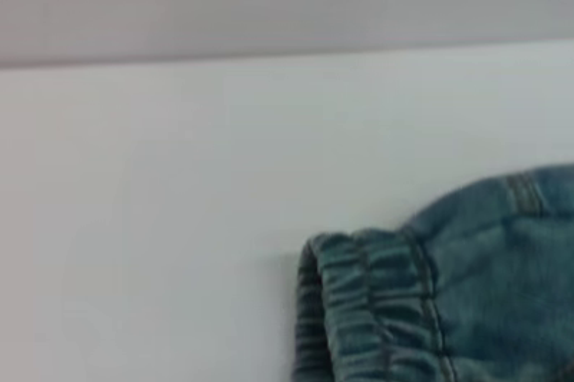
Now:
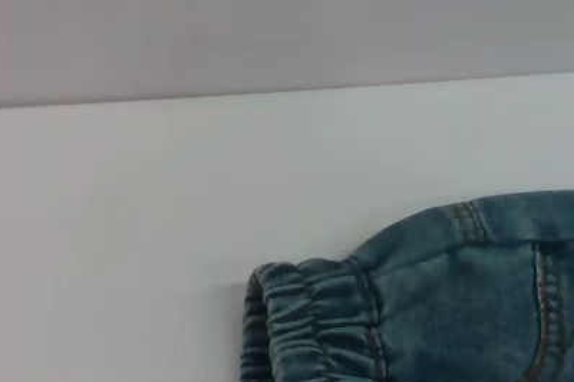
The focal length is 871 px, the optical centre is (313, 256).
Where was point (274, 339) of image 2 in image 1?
[330, 310]
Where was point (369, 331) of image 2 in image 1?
[425, 302]
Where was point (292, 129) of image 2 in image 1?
[339, 98]
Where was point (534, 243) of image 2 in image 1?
out of view
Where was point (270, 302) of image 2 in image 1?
[325, 272]
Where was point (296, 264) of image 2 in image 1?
[350, 234]
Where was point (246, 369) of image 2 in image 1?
[301, 340]
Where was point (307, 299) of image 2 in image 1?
[362, 270]
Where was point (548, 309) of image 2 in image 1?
out of view
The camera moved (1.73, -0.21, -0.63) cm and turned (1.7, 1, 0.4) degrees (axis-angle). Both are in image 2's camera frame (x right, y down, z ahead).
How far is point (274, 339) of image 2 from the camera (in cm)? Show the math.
In image 1: (330, 310)
Lens distortion: small
With the camera's turn undone = (330, 310) rotated by (-1.7, -1, -0.4) degrees = (315, 336)
Shift in x = 315 - 274 = 41 px
Pixels from centre = 315 - 313 = 2 px
Depth = (focal length * move right - pixels from centre * move ahead) / shift = (871 * 1.73 - 2 * (-0.63)) / 41 = (1506.83 - (-1.26)) / 41 = 1508.09 / 41 = 36.8 cm
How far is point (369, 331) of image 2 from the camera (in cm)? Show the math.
In image 1: (425, 302)
Lens distortion: small
With the camera's turn undone = (425, 302) rotated by (-1.7, -1, -0.4) degrees = (410, 327)
Shift in x = 410 - 369 = 41 px
Pixels from centre = 410 - 313 = 97 px
Depth = (focal length * move right - pixels from centre * move ahead) / shift = (871 * 1.73 - 97 * (-0.63)) / 41 = (1506.83 - (-61.11)) / 41 = 1567.94 / 41 = 38.2 cm
